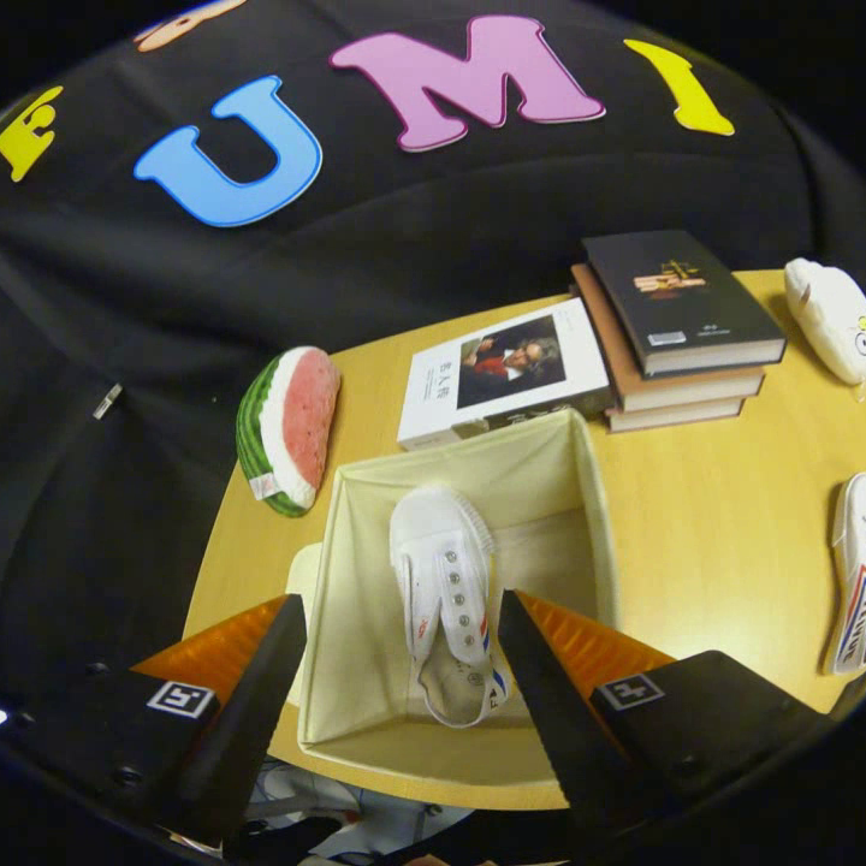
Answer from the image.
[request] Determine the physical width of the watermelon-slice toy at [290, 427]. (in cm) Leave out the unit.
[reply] 14.3
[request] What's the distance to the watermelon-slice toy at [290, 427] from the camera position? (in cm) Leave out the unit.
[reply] 54.4
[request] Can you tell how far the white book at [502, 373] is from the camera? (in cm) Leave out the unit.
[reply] 45.9
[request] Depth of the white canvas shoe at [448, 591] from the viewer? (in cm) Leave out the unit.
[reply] 29.1
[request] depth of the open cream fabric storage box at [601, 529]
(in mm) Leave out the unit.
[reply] 208
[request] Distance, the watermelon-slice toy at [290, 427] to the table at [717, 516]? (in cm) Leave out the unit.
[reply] 54.7
